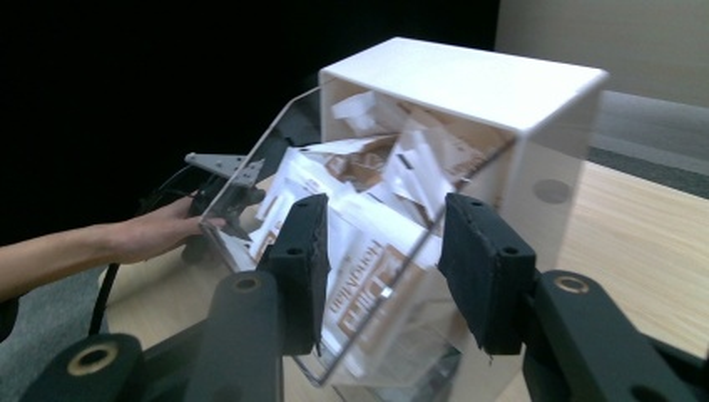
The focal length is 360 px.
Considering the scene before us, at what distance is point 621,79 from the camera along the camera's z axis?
4.678ft

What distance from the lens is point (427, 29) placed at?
3.642ft

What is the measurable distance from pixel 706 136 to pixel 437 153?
1.778m

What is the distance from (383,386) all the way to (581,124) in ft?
0.491

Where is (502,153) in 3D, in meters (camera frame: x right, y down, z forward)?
(0.058, -0.019, 0.139)

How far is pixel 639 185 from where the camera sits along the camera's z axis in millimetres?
445

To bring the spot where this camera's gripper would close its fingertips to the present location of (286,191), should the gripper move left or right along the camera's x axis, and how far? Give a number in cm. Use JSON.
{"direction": "left", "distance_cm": 4.9}

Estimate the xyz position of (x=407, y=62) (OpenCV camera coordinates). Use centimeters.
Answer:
(3.2, -8.1, 21.1)

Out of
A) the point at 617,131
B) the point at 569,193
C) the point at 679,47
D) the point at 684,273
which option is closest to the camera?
the point at 569,193

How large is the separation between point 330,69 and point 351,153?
6.2cm

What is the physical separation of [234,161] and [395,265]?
0.314 metres

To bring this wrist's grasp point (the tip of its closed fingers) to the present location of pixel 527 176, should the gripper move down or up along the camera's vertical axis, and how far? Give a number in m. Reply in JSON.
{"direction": "up", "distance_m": 0.019}

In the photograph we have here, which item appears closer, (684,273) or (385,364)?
(385,364)

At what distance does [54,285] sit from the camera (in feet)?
5.187

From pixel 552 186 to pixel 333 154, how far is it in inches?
4.52

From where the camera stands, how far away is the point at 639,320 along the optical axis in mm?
319

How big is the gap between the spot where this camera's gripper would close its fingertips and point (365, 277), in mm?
54

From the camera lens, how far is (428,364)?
0.191 meters

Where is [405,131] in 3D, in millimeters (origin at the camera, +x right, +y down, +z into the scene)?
(29, -38, 199)

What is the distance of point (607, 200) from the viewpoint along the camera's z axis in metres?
0.435

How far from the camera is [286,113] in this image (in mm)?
225

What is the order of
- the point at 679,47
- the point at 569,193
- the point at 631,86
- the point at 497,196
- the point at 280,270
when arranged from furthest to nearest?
the point at 631,86 > the point at 679,47 > the point at 569,193 > the point at 497,196 > the point at 280,270

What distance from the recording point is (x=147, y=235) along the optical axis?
0.395 meters

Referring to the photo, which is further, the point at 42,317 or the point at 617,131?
the point at 617,131

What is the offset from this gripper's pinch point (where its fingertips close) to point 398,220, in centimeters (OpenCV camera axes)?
(1.2, 0.0, 5.2)

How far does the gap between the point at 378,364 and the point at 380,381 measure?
0.011m
